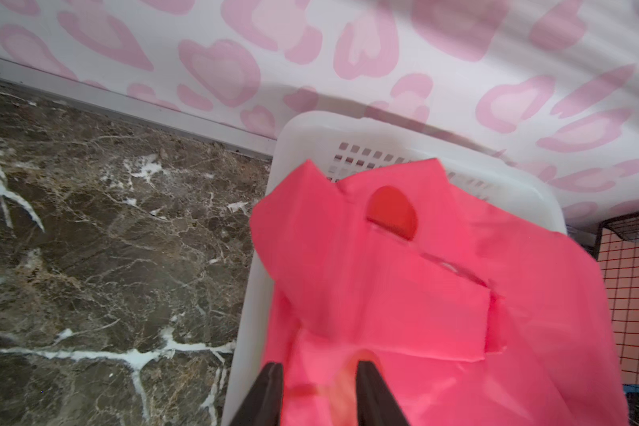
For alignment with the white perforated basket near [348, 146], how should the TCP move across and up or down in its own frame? Right: 0.9 in, up: 1.4 in.
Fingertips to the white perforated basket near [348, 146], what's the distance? Roughly 7.3 in.
